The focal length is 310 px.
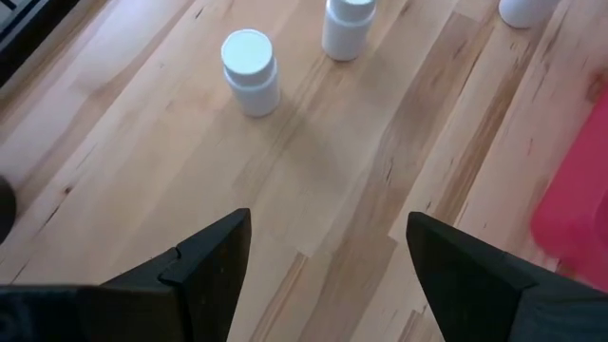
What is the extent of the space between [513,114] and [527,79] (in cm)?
4.1

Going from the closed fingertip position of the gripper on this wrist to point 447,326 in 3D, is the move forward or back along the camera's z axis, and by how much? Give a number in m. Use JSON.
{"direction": "back", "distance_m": 0.027}

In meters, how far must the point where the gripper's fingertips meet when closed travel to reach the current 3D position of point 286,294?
0.15

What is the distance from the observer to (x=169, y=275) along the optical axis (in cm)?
6.1

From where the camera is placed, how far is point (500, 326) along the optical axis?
6.4 centimetres

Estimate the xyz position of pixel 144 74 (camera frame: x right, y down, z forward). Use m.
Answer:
(-0.147, -0.091, 0.279)

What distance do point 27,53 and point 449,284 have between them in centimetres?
37.8

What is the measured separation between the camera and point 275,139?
26.9 centimetres

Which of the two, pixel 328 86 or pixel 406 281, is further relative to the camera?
pixel 328 86

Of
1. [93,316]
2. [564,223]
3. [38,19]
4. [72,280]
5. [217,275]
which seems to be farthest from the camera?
[38,19]

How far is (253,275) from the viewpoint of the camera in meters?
0.24

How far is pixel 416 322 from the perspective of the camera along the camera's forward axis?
0.24 metres

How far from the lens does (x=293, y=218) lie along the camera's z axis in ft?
0.83

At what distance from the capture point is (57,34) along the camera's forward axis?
285 millimetres

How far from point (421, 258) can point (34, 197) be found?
1.000 ft

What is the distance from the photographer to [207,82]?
279 mm

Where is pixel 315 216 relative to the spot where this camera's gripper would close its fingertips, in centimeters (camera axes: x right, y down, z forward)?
(-0.2, 1.6, 14.5)

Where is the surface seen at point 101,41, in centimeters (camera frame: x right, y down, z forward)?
(-19.2, -12.5, 28.5)

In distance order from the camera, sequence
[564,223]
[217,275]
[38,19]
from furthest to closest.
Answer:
1. [38,19]
2. [564,223]
3. [217,275]

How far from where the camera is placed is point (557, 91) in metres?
0.28

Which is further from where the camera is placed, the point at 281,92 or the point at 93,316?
the point at 281,92

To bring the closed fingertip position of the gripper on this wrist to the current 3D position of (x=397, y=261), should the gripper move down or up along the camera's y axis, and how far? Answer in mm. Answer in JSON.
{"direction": "down", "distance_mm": 52}

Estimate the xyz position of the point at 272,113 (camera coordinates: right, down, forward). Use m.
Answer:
(-0.030, -0.054, 0.274)

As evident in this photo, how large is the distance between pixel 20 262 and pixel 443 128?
0.37m

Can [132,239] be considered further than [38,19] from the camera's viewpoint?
No

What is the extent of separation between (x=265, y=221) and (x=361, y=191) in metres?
0.08

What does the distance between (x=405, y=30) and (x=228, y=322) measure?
0.986 feet
